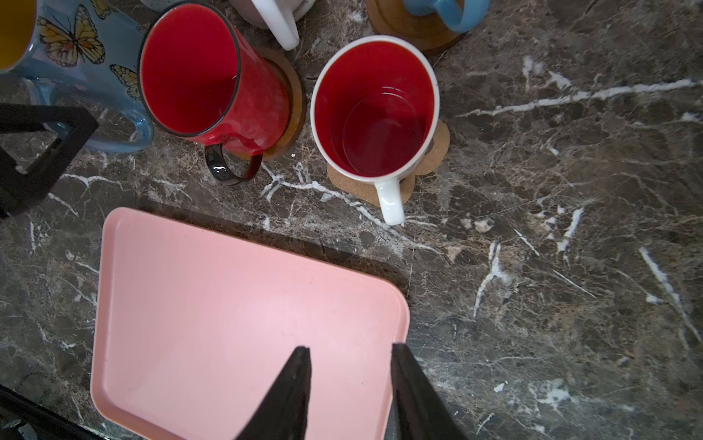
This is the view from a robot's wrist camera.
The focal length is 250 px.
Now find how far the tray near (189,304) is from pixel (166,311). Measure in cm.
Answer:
roughly 3.7 centimeters
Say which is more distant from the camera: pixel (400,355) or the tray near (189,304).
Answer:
My answer is the tray near (189,304).
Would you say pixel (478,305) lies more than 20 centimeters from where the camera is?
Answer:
yes
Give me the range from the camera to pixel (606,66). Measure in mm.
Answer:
The depth is 203 millimeters.
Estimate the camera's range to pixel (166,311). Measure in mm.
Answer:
307 millimeters from the camera.
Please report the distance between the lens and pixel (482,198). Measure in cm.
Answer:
Around 22.9 centimeters.
